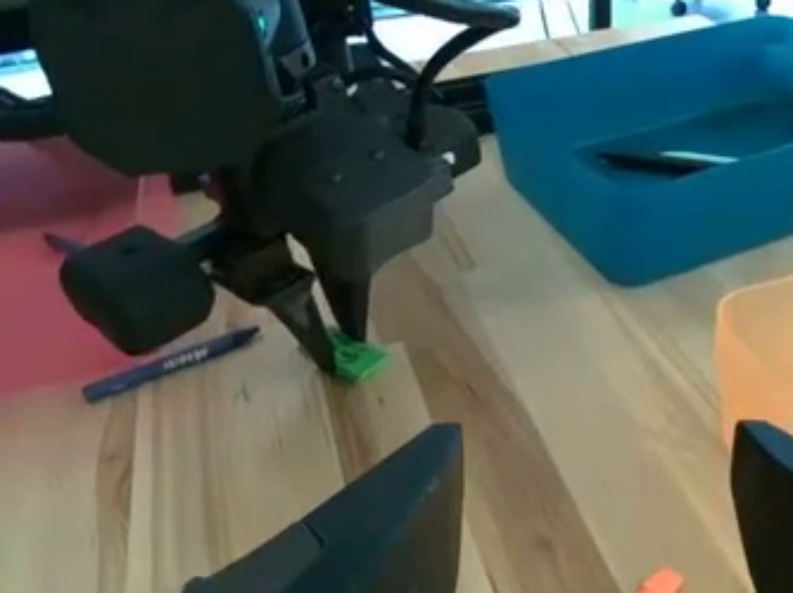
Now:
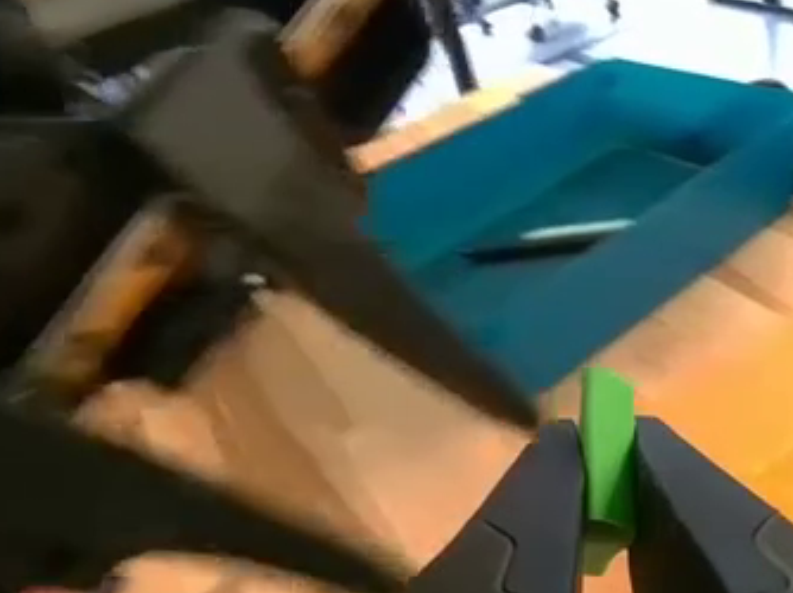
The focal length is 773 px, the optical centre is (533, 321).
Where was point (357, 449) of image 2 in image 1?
[473, 284]
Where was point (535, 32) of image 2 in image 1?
[678, 6]
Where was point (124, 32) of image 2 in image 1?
out of view
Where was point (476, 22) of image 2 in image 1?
out of view
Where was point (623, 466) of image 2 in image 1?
on the gripper
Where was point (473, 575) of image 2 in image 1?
on the gripper
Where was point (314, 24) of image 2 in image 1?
out of view
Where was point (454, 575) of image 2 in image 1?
on the gripper
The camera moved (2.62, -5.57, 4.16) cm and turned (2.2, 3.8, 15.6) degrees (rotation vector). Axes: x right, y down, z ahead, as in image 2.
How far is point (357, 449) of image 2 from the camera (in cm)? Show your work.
Same point in image 1: (473, 284)
Lens distortion: small
Corrected for the turn = (473, 284) rotated by (-2.2, -3.8, -15.6) degrees = (418, 338)
Parallax in y = 338 - 449 = -111 px
Pixels from centre = 338 - 321 = 17 px
Depth = (focal length · move down - pixels from centre · move ahead) / parallax = (773 · (-5.57) - 17 · 4.16) / (-111) = (-4305.61 - 70.72) / (-111) = -4376.33 / (-111) = 39.4 cm
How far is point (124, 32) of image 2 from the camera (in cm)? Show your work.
Same point in image 1: out of view, so can't triangulate
Depth by eye ≈ 14.0 cm
